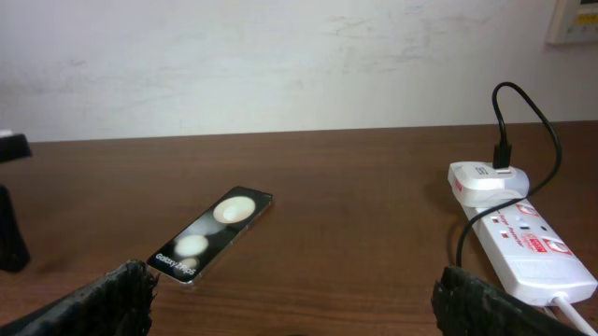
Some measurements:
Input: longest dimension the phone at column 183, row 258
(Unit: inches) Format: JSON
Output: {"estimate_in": 6.5}
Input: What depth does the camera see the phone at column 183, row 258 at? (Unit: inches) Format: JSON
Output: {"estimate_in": 13.2}
